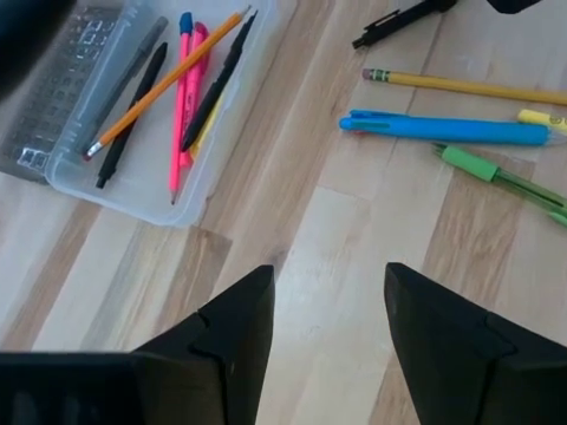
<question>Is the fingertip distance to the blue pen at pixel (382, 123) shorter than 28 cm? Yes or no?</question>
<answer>yes</answer>
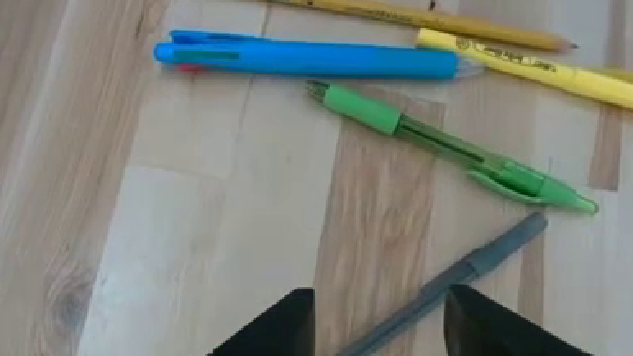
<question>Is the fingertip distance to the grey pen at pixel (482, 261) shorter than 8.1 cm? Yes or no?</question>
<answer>no</answer>
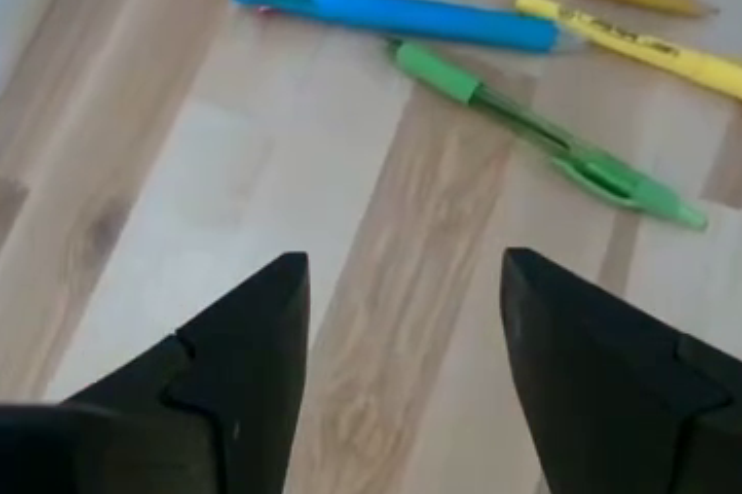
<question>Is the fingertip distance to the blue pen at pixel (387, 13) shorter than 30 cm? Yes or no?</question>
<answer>yes</answer>
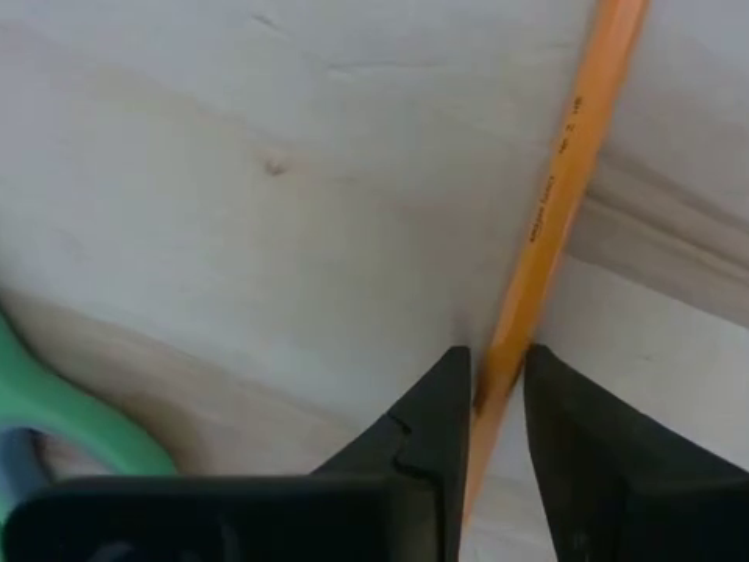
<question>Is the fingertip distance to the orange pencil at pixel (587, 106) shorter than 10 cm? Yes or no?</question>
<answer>yes</answer>
